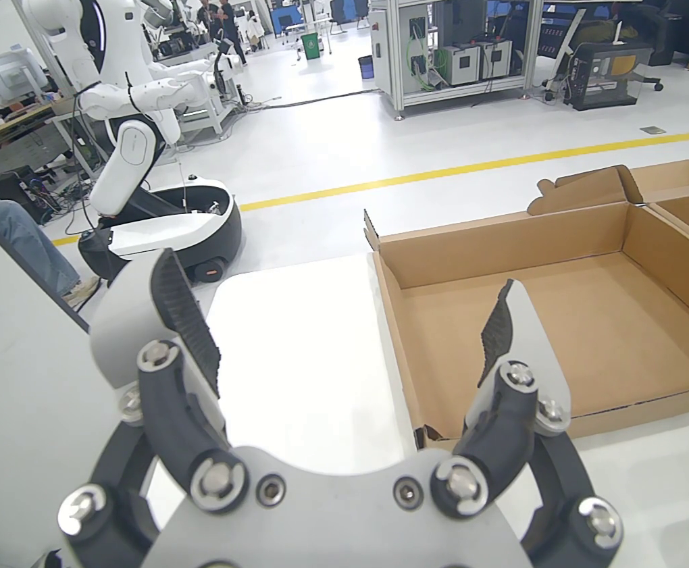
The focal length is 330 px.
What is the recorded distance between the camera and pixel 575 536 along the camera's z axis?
61 millimetres

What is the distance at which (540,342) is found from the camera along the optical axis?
98 mm

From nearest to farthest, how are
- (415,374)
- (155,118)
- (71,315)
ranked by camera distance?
1. (415,374)
2. (71,315)
3. (155,118)

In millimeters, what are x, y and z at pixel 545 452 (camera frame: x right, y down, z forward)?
(50, 42, 80)

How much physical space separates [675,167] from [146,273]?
2.827ft

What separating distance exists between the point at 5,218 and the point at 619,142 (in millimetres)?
3398

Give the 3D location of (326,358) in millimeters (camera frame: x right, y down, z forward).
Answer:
(-20, 86, 375)

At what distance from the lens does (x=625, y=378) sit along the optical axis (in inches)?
11.30

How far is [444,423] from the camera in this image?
0.29m

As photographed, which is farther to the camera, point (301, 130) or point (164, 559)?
point (301, 130)

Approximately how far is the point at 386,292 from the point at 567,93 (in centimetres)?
320.7

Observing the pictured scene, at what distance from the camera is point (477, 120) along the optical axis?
2502mm

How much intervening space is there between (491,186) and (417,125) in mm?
1098

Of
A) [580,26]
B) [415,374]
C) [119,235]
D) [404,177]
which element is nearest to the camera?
[415,374]

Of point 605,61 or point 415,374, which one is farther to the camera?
point 605,61

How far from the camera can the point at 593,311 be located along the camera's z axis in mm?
346

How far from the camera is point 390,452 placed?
0.30 m

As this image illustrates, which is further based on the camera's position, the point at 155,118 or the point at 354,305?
the point at 155,118

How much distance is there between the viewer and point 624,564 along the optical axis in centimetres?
20.0

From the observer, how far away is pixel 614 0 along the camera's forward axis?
6.745 ft

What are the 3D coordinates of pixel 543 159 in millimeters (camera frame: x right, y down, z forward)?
(1241, -776, 1953)

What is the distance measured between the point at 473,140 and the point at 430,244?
2.28 metres

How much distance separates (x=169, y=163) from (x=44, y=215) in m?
1.11
